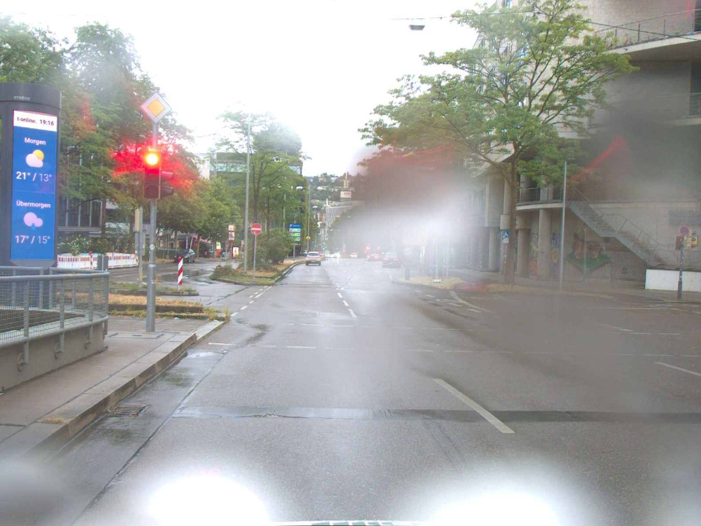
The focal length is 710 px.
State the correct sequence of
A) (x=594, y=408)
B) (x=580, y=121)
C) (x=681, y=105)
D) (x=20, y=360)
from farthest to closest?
(x=681, y=105)
(x=580, y=121)
(x=594, y=408)
(x=20, y=360)

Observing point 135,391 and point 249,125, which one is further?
point 249,125

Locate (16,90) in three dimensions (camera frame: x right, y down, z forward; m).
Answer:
(-7.59, -3.75, 15.86)

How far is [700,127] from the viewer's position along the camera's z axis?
39.2 meters

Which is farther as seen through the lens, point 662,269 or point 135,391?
point 662,269

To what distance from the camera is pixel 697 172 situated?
45.9m

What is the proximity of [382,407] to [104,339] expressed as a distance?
457cm

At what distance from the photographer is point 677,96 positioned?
4230 cm

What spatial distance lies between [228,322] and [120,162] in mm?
49031

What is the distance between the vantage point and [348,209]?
4178 cm

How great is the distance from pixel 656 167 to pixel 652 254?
22371 mm

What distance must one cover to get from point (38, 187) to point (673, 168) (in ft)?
149

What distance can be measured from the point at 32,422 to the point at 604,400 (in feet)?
19.7

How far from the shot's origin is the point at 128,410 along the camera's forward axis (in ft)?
23.5

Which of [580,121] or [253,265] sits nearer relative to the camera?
[580,121]

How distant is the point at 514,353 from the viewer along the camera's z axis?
39.6 feet

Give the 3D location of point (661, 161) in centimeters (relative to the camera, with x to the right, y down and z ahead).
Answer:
(2349, -730, 5405)

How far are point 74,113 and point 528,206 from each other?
33032 millimetres

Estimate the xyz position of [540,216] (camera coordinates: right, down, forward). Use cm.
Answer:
(1246, -291, 4670)

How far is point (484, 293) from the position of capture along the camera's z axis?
33.5 metres

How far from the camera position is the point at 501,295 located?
31.9m

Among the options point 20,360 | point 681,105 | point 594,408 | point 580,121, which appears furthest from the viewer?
point 681,105

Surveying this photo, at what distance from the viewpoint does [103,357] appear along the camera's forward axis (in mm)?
9348
